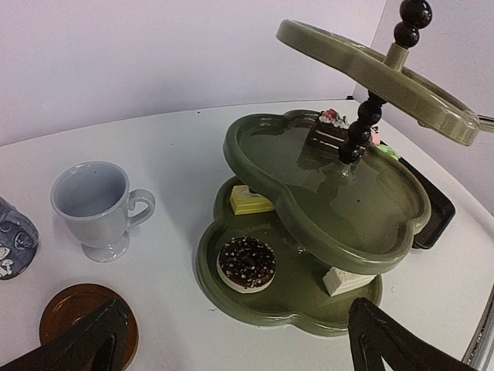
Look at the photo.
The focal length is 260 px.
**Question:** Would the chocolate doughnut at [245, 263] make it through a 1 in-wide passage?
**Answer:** no

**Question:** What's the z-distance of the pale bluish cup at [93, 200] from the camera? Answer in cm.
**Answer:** 28.1 cm

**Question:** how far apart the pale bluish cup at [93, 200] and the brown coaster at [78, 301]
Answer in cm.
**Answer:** 11.9 cm

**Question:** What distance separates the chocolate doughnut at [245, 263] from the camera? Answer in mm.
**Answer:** 287 mm

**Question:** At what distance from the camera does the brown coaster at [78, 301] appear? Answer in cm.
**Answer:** 22.5 cm

